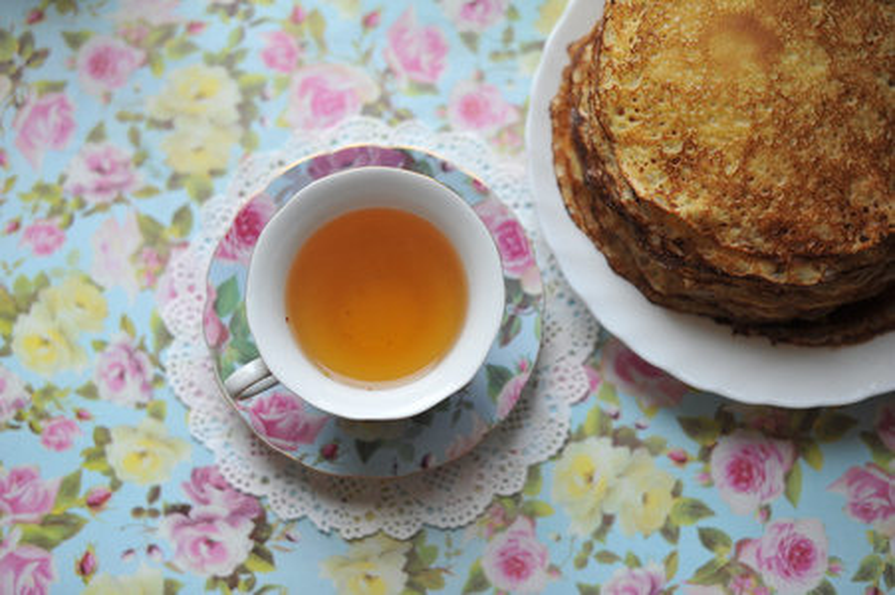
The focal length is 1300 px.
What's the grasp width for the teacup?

3.8 inches

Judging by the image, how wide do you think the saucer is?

5.2 inches

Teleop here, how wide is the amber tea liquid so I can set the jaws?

2.6 inches

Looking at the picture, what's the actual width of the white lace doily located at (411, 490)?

6.8 inches

